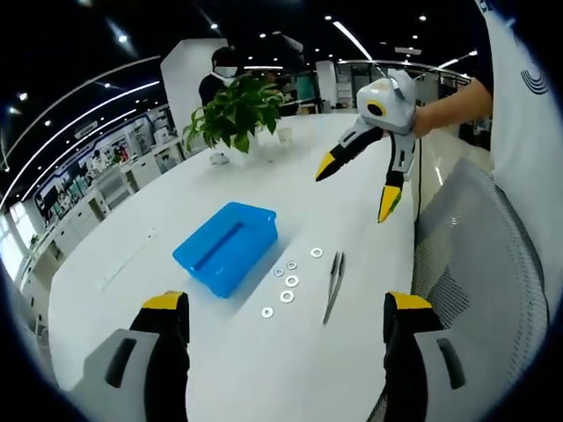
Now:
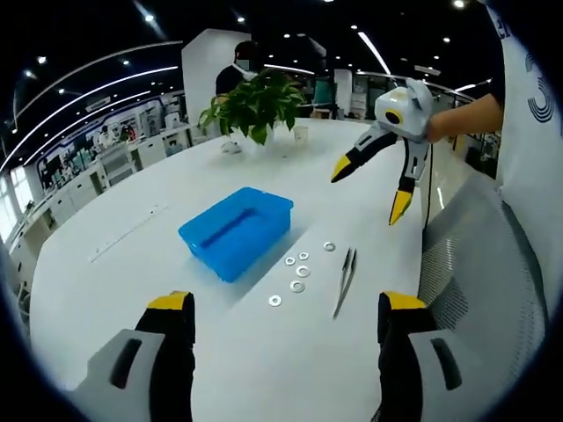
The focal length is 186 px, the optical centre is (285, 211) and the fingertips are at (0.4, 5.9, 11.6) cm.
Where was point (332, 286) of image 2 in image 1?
[321, 293]
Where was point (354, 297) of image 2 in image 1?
[344, 302]
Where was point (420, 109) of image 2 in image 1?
[403, 99]
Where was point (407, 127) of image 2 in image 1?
[391, 118]
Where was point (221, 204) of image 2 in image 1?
[210, 222]
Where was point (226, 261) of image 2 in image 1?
[220, 278]
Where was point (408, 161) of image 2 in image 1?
[395, 154]
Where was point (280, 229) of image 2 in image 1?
[267, 240]
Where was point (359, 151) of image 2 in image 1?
[343, 148]
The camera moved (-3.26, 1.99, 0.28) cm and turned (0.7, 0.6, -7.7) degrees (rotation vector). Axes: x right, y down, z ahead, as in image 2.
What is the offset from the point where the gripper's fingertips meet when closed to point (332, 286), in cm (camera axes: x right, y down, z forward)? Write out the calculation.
Same point in image 1: (321, 293)
Lens distortion: too large to triangulate
Depth by eye ≈ 23.4 cm
Right of the camera ≈ 6.6 cm
Down from the camera ≈ 10.2 cm
Offset = (right, down, depth) - fingertips = (6.6, 10.2, 23.4) - (0.4, 5.9, 11.6) = (6.2, 4.3, 11.8) cm
Between the fingers? no
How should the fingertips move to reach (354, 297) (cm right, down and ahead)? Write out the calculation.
Same point in image 1: (344, 302)
Lens distortion: too large to triangulate
Depth by eye ≈ 21.4 cm
Right of the camera ≈ 9.1 cm
Down from the camera ≈ 11.4 cm
Offset = (right, down, depth) - fingertips = (9.1, 11.4, 21.4) - (0.4, 5.9, 11.6) = (8.7, 5.5, 9.8) cm
Between the fingers? no
